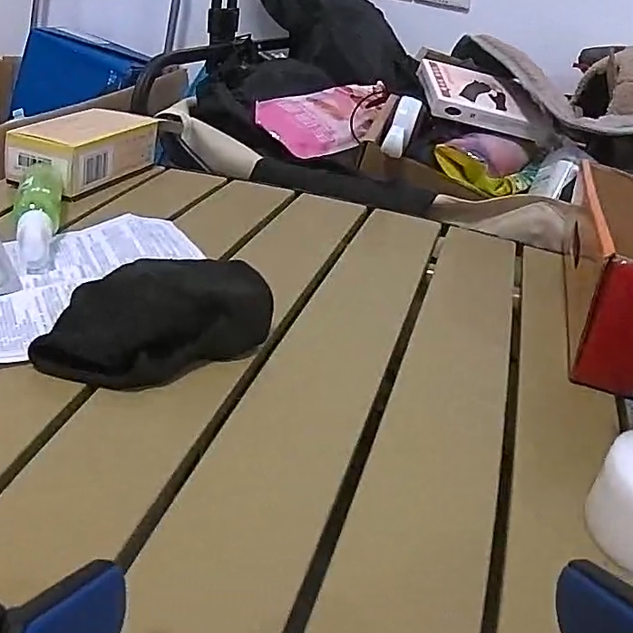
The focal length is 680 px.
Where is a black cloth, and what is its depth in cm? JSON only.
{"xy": [158, 324], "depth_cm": 29.4}
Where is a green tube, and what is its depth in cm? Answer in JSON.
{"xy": [37, 205], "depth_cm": 38.5}
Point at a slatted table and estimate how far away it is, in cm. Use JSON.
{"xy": [211, 445], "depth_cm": 26.5}
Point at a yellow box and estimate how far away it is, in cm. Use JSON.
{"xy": [79, 151], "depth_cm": 44.4}
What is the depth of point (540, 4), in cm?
87.2
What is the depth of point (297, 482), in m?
0.255
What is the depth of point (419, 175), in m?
0.584
